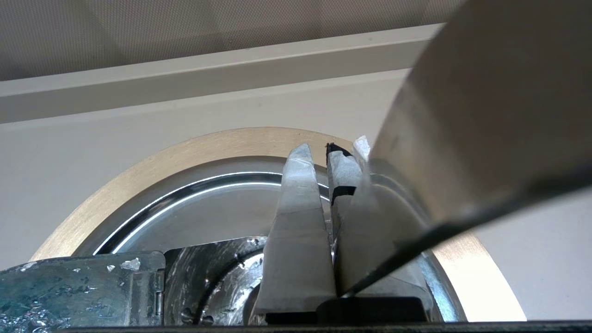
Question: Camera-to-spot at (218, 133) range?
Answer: About 203 millimeters.

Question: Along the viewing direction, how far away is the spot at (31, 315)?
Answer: About 132 millimeters.

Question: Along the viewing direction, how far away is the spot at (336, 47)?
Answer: About 211 millimeters.

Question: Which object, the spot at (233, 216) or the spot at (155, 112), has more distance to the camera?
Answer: The spot at (155, 112).

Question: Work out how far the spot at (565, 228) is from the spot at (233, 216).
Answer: About 200 millimeters.

